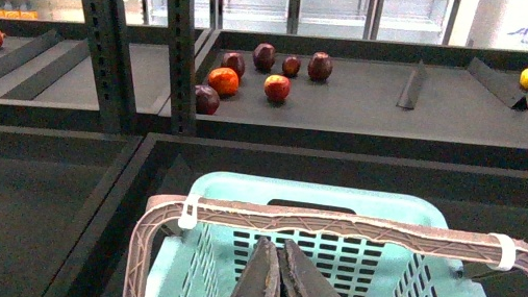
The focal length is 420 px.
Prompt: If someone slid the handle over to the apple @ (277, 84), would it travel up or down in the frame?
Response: up

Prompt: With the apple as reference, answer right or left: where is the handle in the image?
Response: right

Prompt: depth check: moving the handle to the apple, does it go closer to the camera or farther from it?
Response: farther

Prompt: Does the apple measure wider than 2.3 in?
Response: yes

